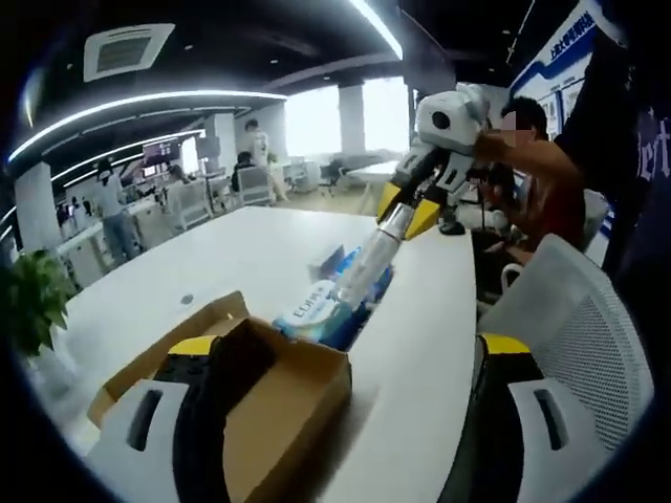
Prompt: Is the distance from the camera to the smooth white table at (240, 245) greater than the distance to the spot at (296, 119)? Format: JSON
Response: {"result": false}

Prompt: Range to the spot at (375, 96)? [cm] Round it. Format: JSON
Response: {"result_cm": 430}

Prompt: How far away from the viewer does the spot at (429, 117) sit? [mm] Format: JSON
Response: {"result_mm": 206}

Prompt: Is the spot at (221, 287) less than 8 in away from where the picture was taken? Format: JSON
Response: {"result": false}

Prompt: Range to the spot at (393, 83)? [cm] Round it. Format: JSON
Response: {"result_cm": 399}

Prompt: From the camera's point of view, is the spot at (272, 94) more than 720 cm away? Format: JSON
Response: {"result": false}

